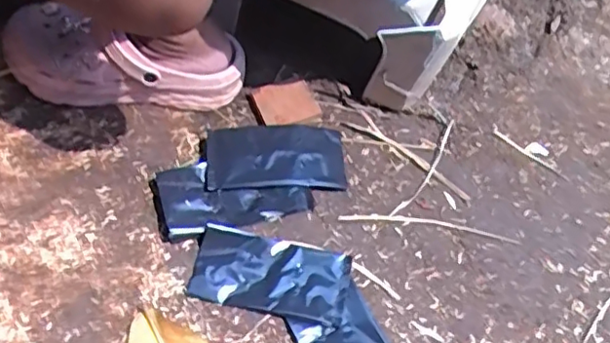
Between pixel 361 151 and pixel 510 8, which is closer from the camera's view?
pixel 361 151

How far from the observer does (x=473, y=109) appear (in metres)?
0.706

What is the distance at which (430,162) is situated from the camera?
26.66 inches

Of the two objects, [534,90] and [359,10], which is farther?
[534,90]

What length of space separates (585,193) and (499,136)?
0.355 ft

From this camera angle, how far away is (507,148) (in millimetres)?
695

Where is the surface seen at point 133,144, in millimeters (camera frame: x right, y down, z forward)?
(-186, -29, 677)

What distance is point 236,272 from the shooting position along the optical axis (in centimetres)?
62.3

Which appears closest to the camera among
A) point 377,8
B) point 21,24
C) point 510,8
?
point 377,8

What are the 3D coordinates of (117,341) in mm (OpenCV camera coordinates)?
(-176, 160, 585)

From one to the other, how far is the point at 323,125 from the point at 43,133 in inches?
12.39

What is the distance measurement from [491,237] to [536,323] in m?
0.095

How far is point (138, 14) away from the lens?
0.452 metres

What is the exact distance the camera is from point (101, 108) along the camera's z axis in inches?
27.48

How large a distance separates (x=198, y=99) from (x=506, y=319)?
1.290 feet

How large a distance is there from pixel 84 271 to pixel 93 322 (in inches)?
2.03

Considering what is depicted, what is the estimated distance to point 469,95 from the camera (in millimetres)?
713

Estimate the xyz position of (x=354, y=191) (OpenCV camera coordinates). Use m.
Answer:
(0.053, 0.021, 0.666)

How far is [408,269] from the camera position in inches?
24.78

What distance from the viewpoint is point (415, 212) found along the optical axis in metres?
0.655

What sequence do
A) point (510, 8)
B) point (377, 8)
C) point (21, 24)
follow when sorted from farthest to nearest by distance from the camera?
point (510, 8), point (21, 24), point (377, 8)

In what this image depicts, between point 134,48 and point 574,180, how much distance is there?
486mm

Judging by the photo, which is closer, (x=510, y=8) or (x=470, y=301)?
(x=470, y=301)
